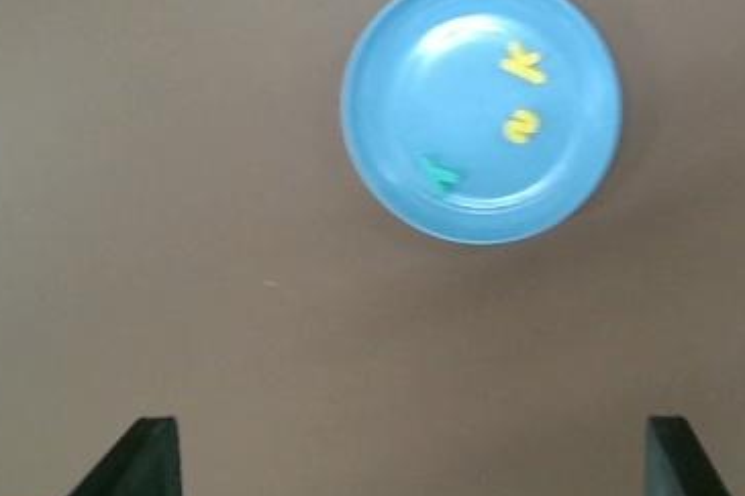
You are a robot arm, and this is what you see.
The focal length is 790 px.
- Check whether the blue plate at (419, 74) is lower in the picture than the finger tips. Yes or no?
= No
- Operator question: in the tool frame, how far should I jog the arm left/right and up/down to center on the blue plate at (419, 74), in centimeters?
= 2.5 to the left, then 7.0 up
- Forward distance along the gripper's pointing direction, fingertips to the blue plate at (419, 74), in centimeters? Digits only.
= 42.8
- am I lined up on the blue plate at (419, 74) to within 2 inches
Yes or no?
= No
